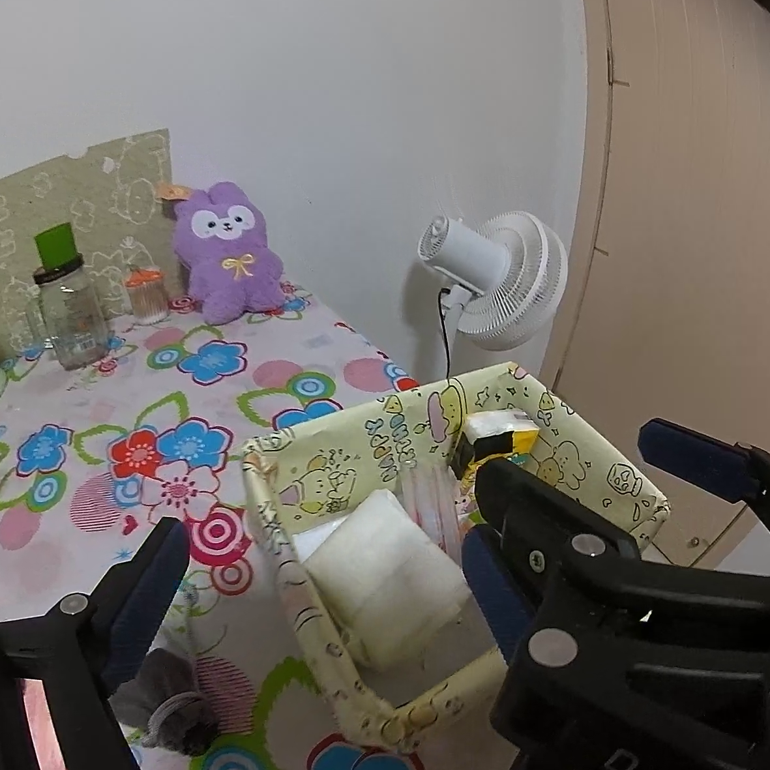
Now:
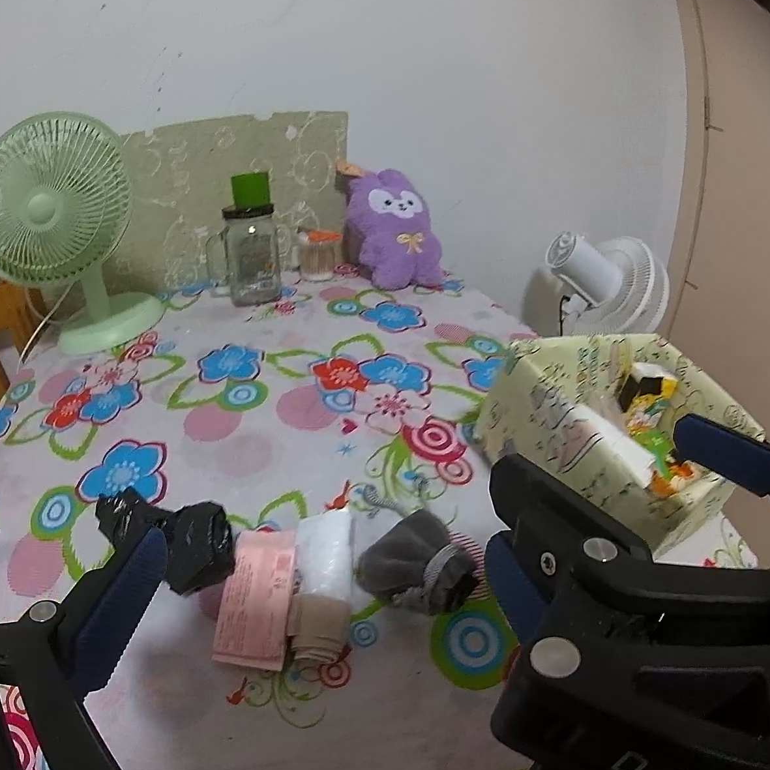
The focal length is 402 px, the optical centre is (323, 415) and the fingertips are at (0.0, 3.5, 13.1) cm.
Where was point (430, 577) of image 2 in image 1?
[153, 731]
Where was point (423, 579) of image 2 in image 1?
[148, 731]
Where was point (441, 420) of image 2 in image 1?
[227, 507]
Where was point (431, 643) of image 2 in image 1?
out of view
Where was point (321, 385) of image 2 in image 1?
[113, 472]
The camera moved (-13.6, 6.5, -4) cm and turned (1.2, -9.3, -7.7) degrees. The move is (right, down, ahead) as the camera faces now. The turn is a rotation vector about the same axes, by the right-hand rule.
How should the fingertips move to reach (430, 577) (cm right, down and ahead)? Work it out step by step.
Same point in image 1: (153, 731)
Lens distortion: too large to triangulate
Depth ~ 18.9 cm
Right of the camera ~ 5.5 cm
Down from the camera ~ 8.3 cm
From the fingertips = (right, down, depth) - fingertips = (5.5, 8.3, 18.9) - (0.0, 3.5, 13.1) = (5.5, 4.8, 5.8) cm
Between the fingers? no
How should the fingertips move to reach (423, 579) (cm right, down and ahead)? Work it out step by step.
Same point in image 1: (148, 731)
Lens distortion: too large to triangulate
Depth ~ 19.2 cm
Right of the camera ~ 5.2 cm
Down from the camera ~ 8.5 cm
From the fingertips = (right, down, depth) - fingertips = (5.2, 8.5, 19.2) - (0.0, 3.5, 13.1) = (5.2, 5.0, 6.1) cm
Between the fingers? no
